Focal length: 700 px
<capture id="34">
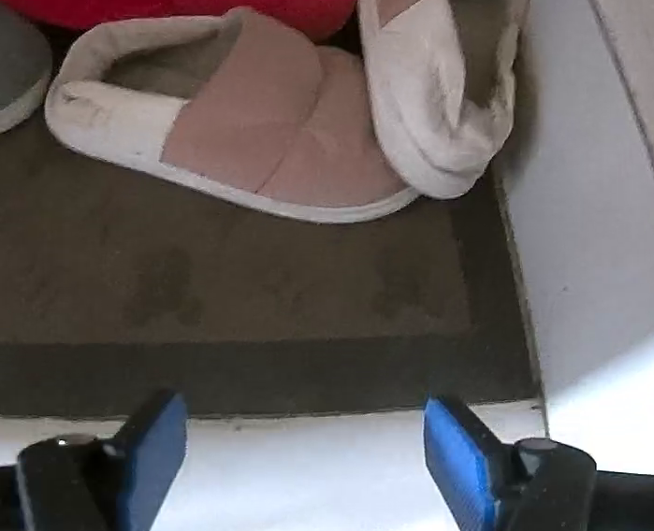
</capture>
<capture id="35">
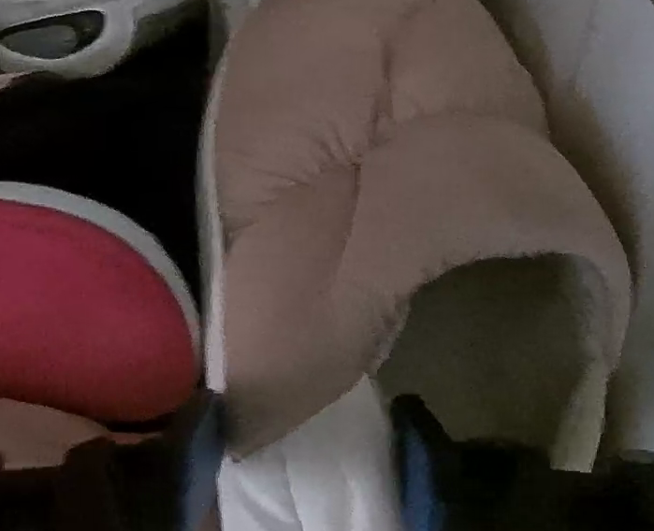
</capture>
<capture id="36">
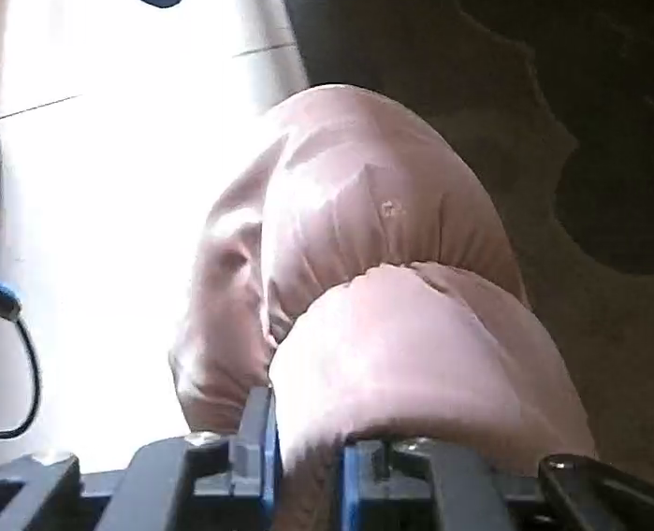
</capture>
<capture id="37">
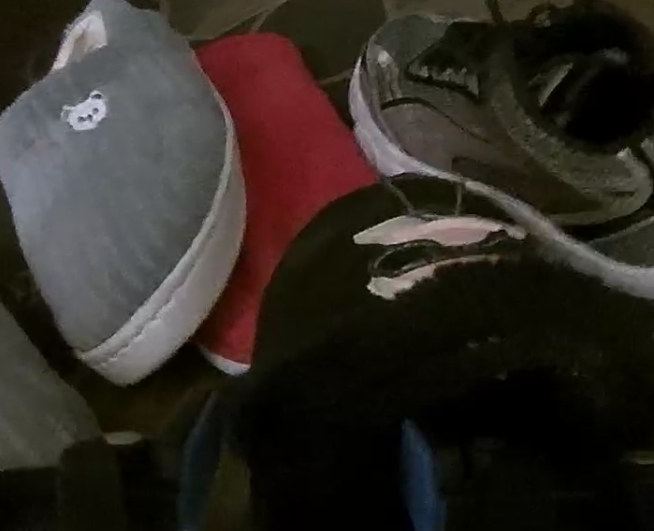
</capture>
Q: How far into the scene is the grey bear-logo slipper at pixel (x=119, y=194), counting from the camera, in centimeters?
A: 27.5 cm
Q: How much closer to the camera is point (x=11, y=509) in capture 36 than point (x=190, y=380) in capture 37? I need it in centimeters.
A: 22.5 cm
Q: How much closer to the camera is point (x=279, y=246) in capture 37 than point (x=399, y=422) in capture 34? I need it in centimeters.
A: 13.2 cm
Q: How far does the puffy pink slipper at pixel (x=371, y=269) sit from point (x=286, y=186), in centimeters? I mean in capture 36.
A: 3.6 cm
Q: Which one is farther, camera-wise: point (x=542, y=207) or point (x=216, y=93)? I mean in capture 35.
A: point (x=216, y=93)
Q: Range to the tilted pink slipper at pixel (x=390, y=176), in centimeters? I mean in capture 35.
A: 16.1 cm
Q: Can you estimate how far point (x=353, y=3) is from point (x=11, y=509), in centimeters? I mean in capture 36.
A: 46.9 cm
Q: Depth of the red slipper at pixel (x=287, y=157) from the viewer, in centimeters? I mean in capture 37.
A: 33.2 cm
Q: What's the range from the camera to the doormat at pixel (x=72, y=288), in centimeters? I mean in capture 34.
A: 41.7 cm
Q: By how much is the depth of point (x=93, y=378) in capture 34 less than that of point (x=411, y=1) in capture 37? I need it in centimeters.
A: 8.2 cm
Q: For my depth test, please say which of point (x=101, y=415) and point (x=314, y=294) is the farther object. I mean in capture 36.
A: point (x=101, y=415)
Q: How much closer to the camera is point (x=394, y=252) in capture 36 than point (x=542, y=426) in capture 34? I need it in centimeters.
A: 27.3 cm
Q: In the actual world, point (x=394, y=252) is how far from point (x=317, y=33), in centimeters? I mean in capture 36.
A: 35.3 cm
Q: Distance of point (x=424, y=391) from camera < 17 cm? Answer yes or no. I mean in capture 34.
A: no
